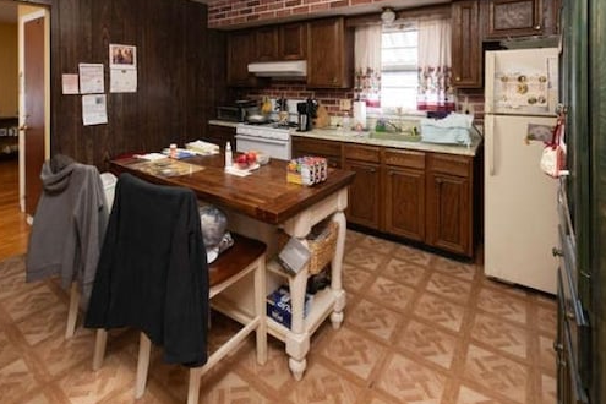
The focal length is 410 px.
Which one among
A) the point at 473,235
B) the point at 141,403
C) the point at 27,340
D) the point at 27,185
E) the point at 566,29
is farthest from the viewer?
the point at 27,185

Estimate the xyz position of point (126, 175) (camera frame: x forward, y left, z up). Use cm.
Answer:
(166, 73, 11)

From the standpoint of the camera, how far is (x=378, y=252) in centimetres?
354

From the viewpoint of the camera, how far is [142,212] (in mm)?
1593

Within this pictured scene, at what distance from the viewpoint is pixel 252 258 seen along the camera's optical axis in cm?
193

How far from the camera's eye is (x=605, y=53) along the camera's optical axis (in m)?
0.82

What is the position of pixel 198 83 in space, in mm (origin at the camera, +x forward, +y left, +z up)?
(4752, 1228, 1392)

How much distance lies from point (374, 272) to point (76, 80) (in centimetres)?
305

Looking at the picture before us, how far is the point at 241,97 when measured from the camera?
533cm

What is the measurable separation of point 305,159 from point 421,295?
1.35 meters

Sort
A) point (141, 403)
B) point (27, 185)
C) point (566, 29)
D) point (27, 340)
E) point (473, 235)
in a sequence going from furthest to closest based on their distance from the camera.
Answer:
point (27, 185)
point (473, 235)
point (27, 340)
point (141, 403)
point (566, 29)

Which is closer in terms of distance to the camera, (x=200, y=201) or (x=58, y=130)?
(x=200, y=201)

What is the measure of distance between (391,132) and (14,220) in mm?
3915

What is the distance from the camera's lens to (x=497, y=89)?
2726 mm

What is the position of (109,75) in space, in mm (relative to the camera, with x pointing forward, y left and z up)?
(3812, 1853, 1214)

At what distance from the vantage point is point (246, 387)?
1915mm

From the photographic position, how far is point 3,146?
22.7 ft

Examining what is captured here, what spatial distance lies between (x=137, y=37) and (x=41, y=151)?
1451 millimetres

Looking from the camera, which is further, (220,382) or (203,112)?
(203,112)

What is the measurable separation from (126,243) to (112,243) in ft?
0.26

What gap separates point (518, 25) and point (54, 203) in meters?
3.36

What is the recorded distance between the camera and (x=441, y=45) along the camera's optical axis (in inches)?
148

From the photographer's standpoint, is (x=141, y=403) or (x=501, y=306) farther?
(x=501, y=306)
